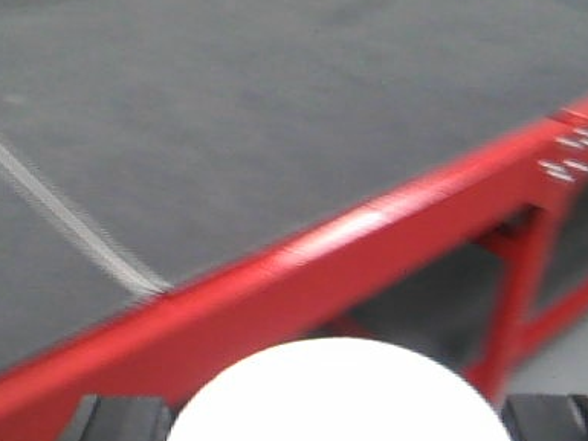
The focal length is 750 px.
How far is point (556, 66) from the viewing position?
1124mm

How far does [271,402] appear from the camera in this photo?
111 mm

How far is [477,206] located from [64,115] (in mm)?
508

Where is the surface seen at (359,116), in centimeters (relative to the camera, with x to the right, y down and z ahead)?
(8.4, -13.2, 96.5)

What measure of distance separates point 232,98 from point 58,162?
0.825 feet

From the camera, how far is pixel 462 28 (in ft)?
4.056

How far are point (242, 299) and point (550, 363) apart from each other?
1170 mm

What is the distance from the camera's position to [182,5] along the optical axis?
127.0 centimetres

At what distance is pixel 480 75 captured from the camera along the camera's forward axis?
3.561 feet

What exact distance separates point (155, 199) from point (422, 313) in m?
1.112

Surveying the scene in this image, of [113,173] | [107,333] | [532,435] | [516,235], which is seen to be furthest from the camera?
[516,235]

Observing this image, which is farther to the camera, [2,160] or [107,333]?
[2,160]

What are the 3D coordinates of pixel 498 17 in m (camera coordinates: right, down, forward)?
(0.347, -0.344, 1.282)

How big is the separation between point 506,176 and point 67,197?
49.9 cm

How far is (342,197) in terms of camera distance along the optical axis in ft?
2.643

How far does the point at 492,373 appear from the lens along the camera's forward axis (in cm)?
121.8

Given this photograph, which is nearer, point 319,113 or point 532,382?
point 319,113

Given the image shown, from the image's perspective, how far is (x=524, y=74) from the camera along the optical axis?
109.2 cm

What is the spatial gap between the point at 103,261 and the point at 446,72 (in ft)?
1.983

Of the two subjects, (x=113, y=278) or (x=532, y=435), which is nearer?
(x=532, y=435)

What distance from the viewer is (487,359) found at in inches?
49.33

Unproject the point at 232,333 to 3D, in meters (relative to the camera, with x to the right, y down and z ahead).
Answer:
(-0.056, 0.104, 0.692)

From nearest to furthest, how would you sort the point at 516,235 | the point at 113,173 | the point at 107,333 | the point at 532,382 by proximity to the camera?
the point at 107,333 → the point at 113,173 → the point at 516,235 → the point at 532,382
